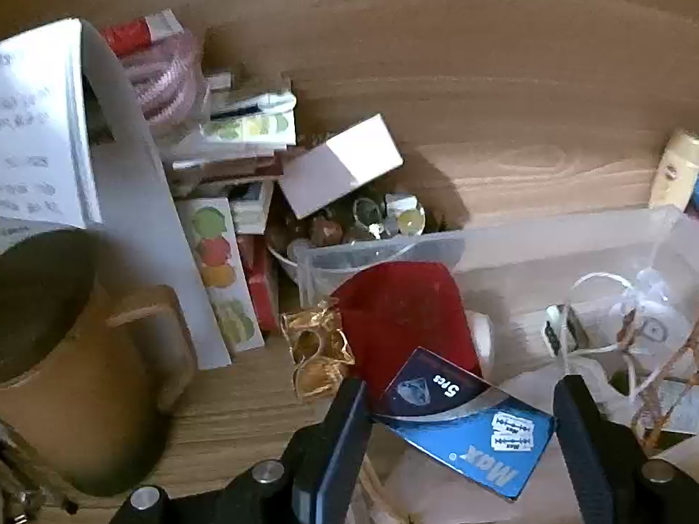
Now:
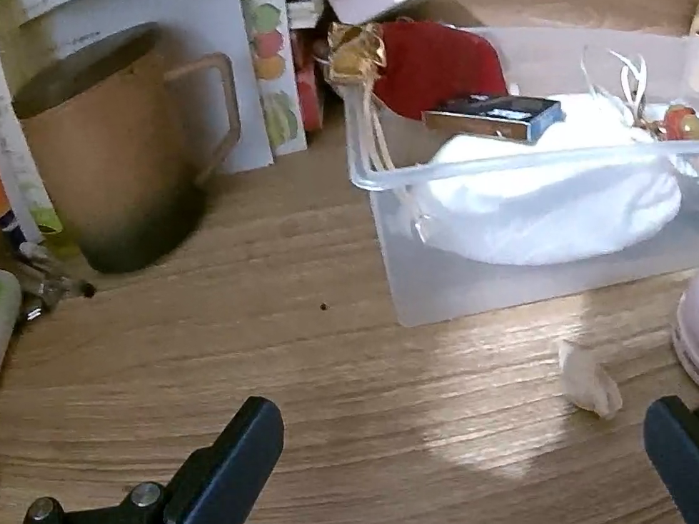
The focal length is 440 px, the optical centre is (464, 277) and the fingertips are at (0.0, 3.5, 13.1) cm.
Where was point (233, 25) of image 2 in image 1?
[172, 240]
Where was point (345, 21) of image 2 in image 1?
[298, 213]
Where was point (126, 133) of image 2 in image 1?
[83, 396]
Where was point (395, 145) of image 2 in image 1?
[375, 465]
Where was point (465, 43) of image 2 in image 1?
[429, 293]
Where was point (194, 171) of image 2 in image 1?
[157, 400]
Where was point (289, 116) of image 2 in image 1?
[244, 320]
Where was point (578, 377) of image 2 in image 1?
out of view
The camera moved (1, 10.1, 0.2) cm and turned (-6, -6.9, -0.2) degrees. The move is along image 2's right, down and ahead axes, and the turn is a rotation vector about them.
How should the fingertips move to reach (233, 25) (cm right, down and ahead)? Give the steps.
Same point in image 1: (172, 240)
Lens distortion: too large to triangulate
Estimated depth ~ 18.7 cm
Right of the camera ~ -12.7 cm
Down from the camera ~ -13.8 cm
Offset = (right, down, depth) - fingertips = (-12.7, -13.8, 18.7) - (0.0, 3.5, 13.1) = (-12.7, -17.3, 5.6) cm
Is that point where the fingertips would close? no
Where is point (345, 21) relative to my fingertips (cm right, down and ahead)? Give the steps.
Same point in image 1: (298, 213)
Lens distortion: too large to triangulate
Estimated depth ~ 24.5 cm
Right of the camera ~ -7.8 cm
Down from the camera ~ -16.8 cm
Offset = (right, down, depth) - fingertips = (-7.8, -16.8, 24.5) - (0.0, 3.5, 13.1) = (-7.8, -20.3, 11.4) cm
Is that point where the fingertips would close? no
